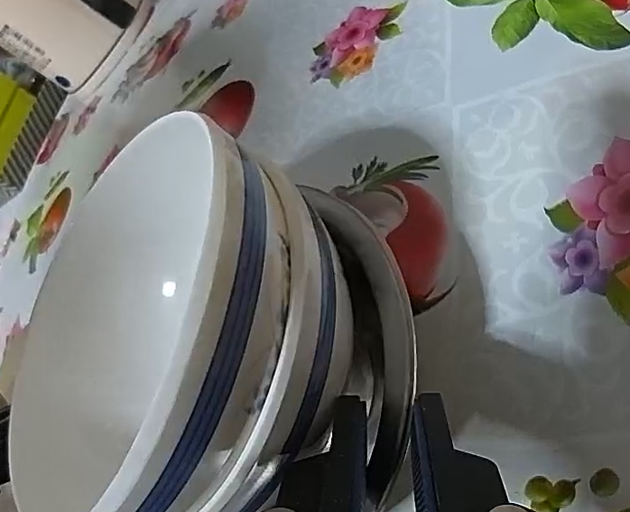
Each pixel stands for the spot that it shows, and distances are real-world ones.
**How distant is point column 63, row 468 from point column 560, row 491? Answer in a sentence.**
Measured in 3D, the distance from point column 560, row 491 to point column 63, row 468 is 0.139 m.

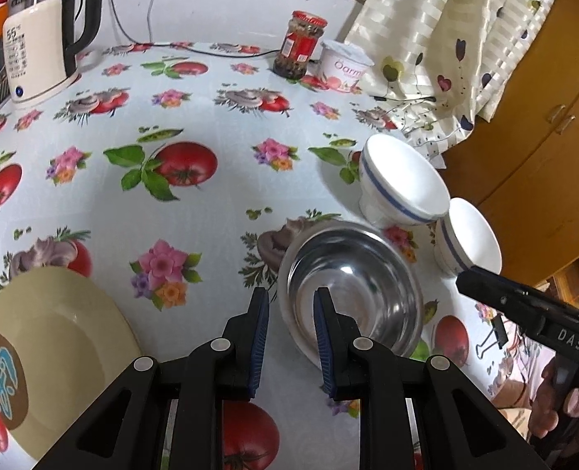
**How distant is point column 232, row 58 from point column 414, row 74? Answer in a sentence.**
Measured in 3D, the distance from point column 414, row 74 to point column 232, row 58 is 0.469 m.

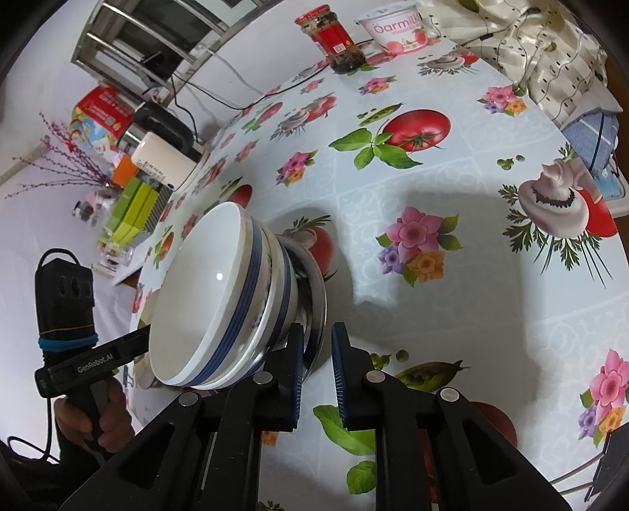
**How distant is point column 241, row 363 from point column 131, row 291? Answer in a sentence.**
Measured in 3D, the distance from point column 131, row 291 to point column 241, row 363 is 1.346 m.

